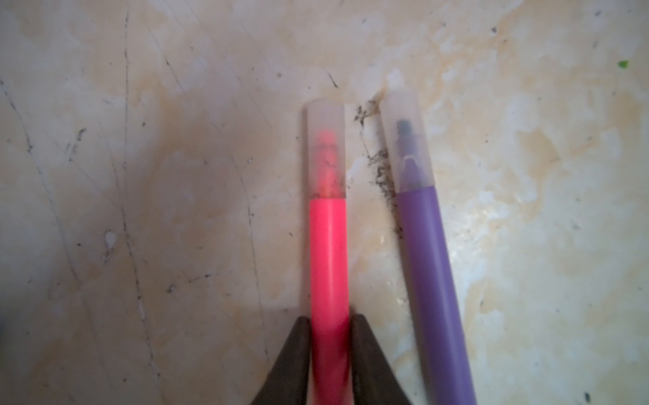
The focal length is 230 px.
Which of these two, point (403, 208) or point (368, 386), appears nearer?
point (368, 386)

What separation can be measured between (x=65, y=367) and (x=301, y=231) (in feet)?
0.40

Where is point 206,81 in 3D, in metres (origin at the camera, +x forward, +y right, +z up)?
(0.102, -0.055, 0.050)

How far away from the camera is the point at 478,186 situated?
9.6 centimetres

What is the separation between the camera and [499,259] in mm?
95

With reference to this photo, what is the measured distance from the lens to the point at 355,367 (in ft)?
0.26

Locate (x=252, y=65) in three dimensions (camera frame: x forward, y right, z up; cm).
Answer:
(10.1, -3.4, 5.6)

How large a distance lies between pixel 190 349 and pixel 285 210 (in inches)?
2.80

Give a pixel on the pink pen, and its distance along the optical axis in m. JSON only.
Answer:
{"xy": [328, 256], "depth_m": 0.086}

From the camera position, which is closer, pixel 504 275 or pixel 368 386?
pixel 368 386

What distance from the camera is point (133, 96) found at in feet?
0.34

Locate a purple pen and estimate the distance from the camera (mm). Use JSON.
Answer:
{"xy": [428, 280], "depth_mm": 85}

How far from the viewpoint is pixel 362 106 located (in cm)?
9.9

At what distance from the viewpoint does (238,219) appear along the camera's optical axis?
0.10 m

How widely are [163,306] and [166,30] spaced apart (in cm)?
11.7

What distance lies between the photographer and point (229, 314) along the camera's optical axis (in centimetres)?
10.0

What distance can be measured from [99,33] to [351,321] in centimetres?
16.6

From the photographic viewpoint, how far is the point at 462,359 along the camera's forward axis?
0.275 feet

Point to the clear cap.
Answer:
(325, 151)
